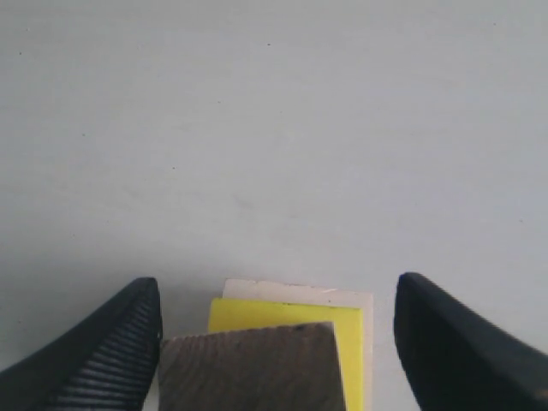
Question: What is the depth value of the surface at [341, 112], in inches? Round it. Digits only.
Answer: 14

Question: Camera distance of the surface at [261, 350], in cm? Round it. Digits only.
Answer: 11

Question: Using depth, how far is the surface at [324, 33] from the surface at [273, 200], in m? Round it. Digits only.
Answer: 0.16

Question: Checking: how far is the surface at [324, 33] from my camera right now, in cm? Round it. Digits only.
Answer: 37

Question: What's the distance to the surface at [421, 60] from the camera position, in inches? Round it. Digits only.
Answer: 14

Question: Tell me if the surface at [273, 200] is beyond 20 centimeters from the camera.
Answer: yep

